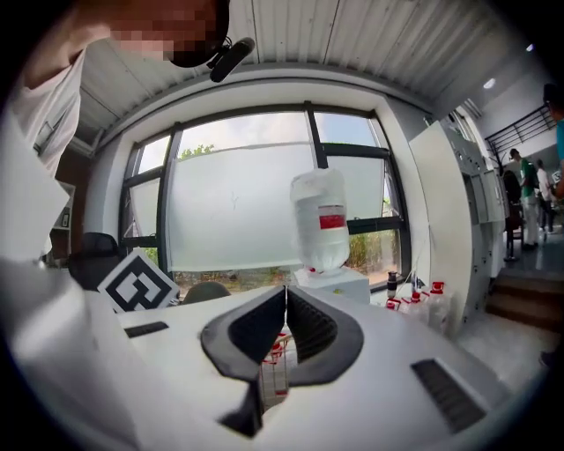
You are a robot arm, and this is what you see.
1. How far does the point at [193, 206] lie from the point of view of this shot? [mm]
1219 millimetres
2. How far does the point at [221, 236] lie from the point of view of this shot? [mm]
1189 millimetres
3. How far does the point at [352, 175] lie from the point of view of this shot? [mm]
1257 millimetres
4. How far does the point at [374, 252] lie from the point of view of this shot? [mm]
1260 millimetres
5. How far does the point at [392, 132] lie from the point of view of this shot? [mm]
1075 millimetres
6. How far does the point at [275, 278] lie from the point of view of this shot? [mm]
1169 millimetres
